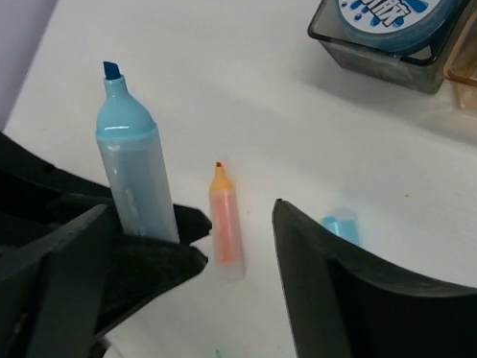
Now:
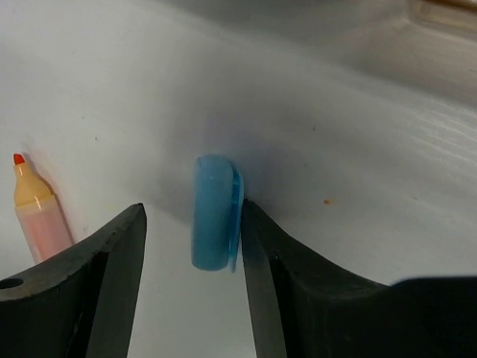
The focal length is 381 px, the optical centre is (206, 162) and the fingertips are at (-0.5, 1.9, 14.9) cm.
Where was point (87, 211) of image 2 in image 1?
[252, 202]
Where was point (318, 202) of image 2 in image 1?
[402, 196]
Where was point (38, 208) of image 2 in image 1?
[225, 193]
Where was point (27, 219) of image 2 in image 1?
[216, 199]
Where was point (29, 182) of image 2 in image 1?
[222, 178]
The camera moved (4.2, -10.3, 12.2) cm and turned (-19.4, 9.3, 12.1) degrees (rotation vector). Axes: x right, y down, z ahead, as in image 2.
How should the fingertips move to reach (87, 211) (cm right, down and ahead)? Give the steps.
Match in image 1: (252, 202)
Lens distortion: small
Without the rotation = (252, 202) rotated by (19.4, -9.3, -12.1) degrees = (184, 68)
Disparity in y = 68 - 211 = -143 px
Pixels from centre = 68 - 162 = -94 px
Depth = (focal length * move down - pixels from centre * move ahead) / disparity = (381 * (-10.3) - (-94) * 12.2) / (-143) = (-3924.3 - (-1146.8)) / (-143) = -2777.5 / (-143) = 19.4 cm
Right of the camera = (x - centre x) * depth / focal length = (87 - 206) * 19.4 / 381 = -6.1 cm
Down from the camera = (y - centre y) * depth / focal length = (211 - 162) * 19.4 / 381 = 2.5 cm
From the fingertips = (right, down, depth) - fingertips = (-6.1, 2.5, 19.4) - (-0.5, 1.9, 14.9) = (-5.6, 0.6, 4.5) cm
Between the fingers? no
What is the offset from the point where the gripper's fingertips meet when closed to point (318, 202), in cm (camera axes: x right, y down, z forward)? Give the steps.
Match in image 1: (402, 196)
Lens distortion: small
Without the rotation = (402, 196) rotated by (19.4, -9.3, -12.1) degrees = (325, 32)
Disparity in y = 32 - 202 = -170 px
Pixels from centre = 32 - 162 = -130 px
Depth = (focal length * move down - pixels from centre * move ahead) / disparity = (381 * (-10.3) - (-130) * 12.2) / (-170) = (-3924.3 - (-1586)) / (-170) = -2338.3 / (-170) = 13.8 cm
Right of the camera = (x - centre x) * depth / focal length = (318 - 206) * 13.8 / 381 = 4.1 cm
Down from the camera = (y - centre y) * depth / focal length = (202 - 162) * 13.8 / 381 = 1.4 cm
From the fingertips = (right, down, depth) - fingertips = (4.1, 1.4, 13.8) - (-0.5, 1.9, 14.9) = (4.6, -0.5, -1.1) cm
Between the fingers? maybe
